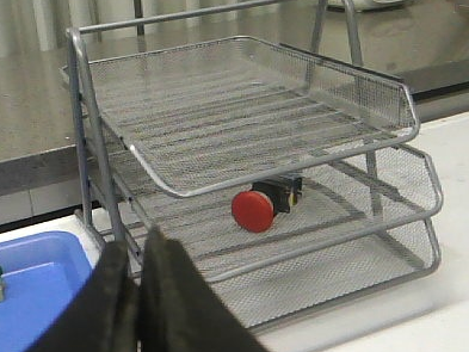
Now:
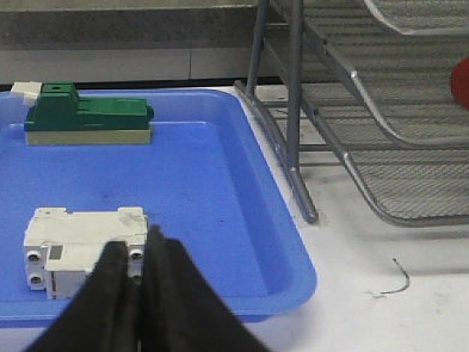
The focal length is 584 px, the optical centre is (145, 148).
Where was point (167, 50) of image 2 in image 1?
[7, 197]
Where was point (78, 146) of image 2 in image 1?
out of view
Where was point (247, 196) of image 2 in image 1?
hidden
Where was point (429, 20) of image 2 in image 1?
[201, 176]
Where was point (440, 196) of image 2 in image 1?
[251, 295]
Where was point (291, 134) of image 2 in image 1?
hidden
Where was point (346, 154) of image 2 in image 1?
hidden
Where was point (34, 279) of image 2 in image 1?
out of view
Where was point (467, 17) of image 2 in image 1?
[228, 166]
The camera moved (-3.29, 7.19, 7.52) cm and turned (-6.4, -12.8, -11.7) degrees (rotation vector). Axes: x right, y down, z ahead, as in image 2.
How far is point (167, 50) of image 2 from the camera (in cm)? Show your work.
In image 1: (7, 197)
Lens distortion: small
Corrected for the turn = (7, 197) rotated by (6.4, 12.8, 11.7) degrees = (139, 116)
Parallax in y = 116 − 50 = 66 px
Pixels from centre = 116 − 148 = -32 px
Depth = (focal length × move down − pixels from centre × move ahead) ÷ parallax = (584 × 7.19 − (-32) × 7.52) ÷ 66 = (4198.96 − (-240.64)) ÷ 66 = 4439.6 ÷ 66 = 67.3 cm
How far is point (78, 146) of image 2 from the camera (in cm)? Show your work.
In image 1: out of view, so can't triangulate
Depth ≈ 55.1 cm
